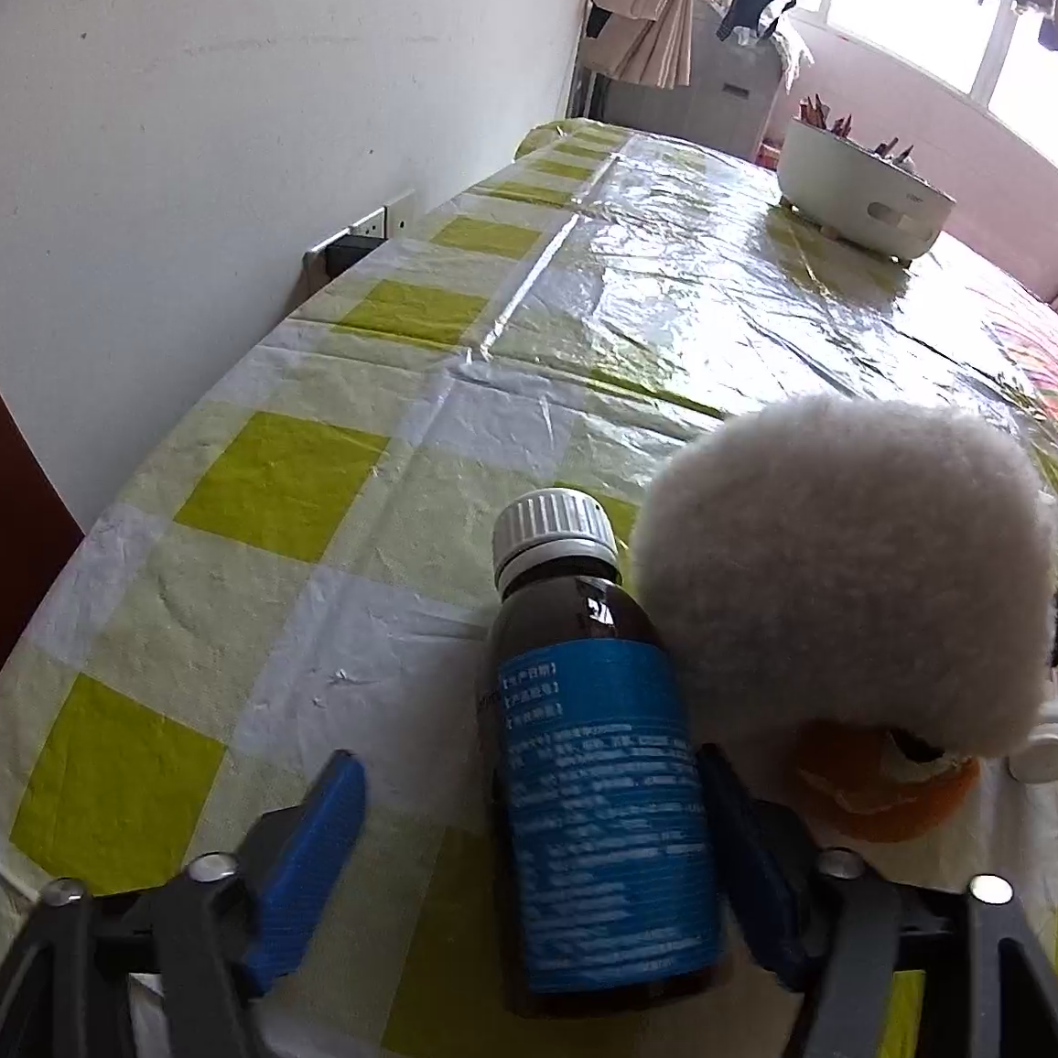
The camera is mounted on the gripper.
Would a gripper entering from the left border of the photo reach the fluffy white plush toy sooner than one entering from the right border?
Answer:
No
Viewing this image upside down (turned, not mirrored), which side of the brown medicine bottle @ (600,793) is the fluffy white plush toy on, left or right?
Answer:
Left
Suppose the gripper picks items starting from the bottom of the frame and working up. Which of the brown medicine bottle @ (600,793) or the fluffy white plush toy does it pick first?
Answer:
The brown medicine bottle
